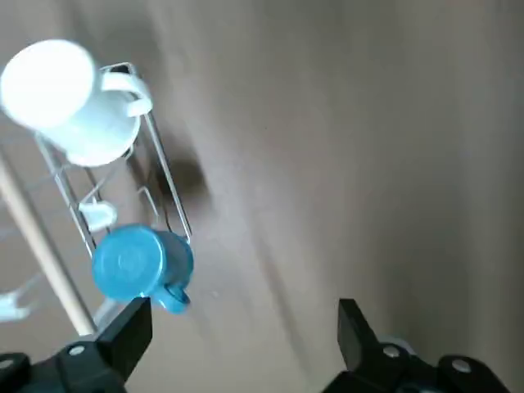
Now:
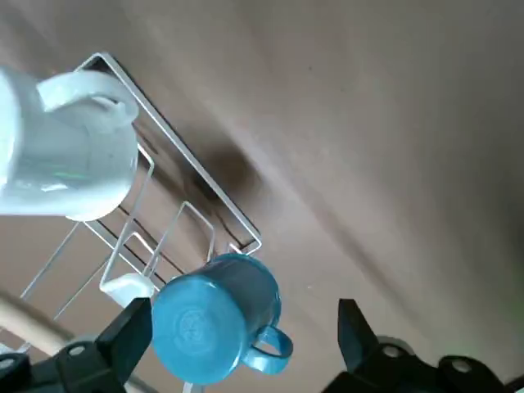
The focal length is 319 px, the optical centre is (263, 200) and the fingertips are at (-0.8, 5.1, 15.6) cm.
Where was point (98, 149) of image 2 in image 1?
[115, 122]
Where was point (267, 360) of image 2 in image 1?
[171, 301]
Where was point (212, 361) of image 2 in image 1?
[133, 285]
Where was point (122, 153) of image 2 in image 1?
[127, 131]
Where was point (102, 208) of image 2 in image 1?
[99, 158]
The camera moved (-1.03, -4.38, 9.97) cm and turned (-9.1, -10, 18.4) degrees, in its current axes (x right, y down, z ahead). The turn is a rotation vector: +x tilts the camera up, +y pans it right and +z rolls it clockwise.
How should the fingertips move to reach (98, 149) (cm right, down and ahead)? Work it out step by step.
Match in image 1: (115, 122)
Lens distortion: small
Without the rotation = (115, 122) rotated by (9.1, 10, -18.4) degrees = (149, 116)
Disparity in x = 149 - 98 = 51 px
Pixels from centre = 149 - 263 = -114 px
Depth = (focal length * move right - pixels from centre * move ahead) / disparity = (319 * (-1.03) - (-114) * 9.97) / 51 = (-328.57 - (-1136.58)) / 51 = 808.01 / 51 = 15.8 cm
Right of the camera = (x - centre x) * depth / focal length = (98 - 263) * 15.8 / 319 = -8.2 cm
Down from the camera = (y - centre y) * depth / focal length = (149 - 200) * 15.8 / 319 = -2.5 cm
Offset = (right, down, depth) - fingertips = (-8.2, -2.5, 15.8) - (-0.8, 5.1, 15.6) = (-7.4, -7.6, 0.2) cm
If I closed now, would that point be between the fingertips? no
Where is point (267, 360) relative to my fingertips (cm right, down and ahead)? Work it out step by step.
Match in image 1: (171, 301)
Lens distortion: small
Without the rotation = (171, 301) rotated by (9.1, 10, -18.4) degrees = (257, 260)
Disparity in y = 260 - 360 = -100 px
Pixels from centre = 260 - 200 = 60 px
Depth = (focal length * move down - pixels from centre * move ahead) / disparity = (319 * (-4.38) - 60 * 9.97) / (-100) = (-1397.22 - 598.2) / (-100) = -1995.42 / (-100) = 20.0 cm
Right of the camera = (x - centre x) * depth / focal length = (267 - 263) * 20.0 / 319 = 0.3 cm
Down from the camera = (y - centre y) * depth / focal length = (360 - 200) * 20.0 / 319 = 10.0 cm
Offset = (right, down, depth) - fingertips = (0.3, 10.0, 20.0) - (-0.8, 5.1, 15.6) = (1.1, 4.9, 4.4) cm
If I closed now, would that point be between the fingertips? no
